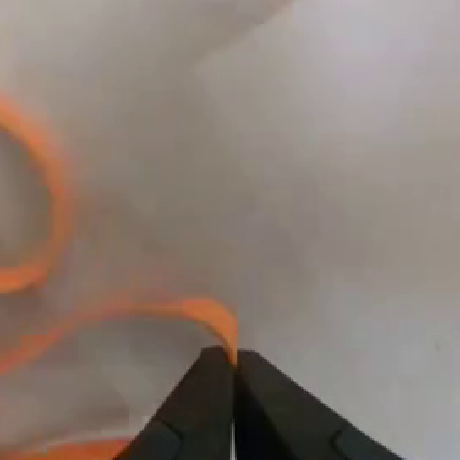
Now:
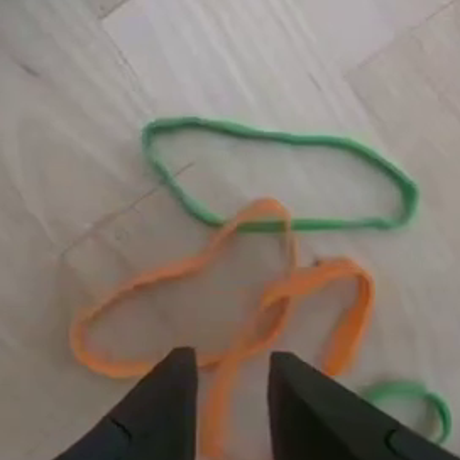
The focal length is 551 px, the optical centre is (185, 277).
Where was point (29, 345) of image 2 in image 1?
out of view
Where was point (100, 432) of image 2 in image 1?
on the gripper
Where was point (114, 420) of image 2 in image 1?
on the gripper
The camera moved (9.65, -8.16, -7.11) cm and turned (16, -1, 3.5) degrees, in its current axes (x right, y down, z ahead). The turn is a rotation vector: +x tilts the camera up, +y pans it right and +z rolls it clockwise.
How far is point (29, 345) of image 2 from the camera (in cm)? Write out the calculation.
Match in image 1: out of view, so can't triangulate
Estimated depth ≈ 16.2 cm
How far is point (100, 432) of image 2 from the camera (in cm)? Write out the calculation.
Match in image 1: it moves with the camera, so can't triangulate
Estimated depth ≈ 7.0 cm
